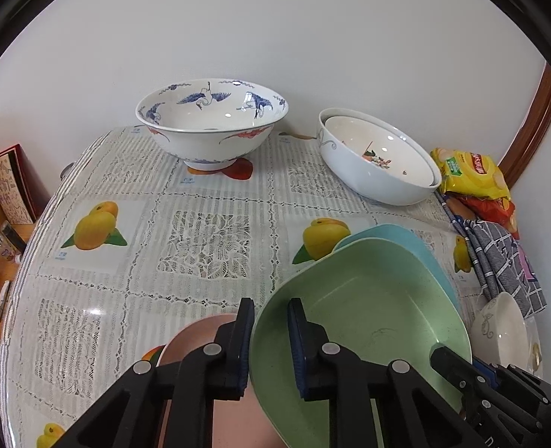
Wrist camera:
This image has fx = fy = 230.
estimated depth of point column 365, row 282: 0.147 m.
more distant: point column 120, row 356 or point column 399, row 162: Point column 399, row 162.
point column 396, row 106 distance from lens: 0.351 m.
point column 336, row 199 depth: 0.282 m.
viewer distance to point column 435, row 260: 0.208 m.
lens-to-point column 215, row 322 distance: 0.139 m.
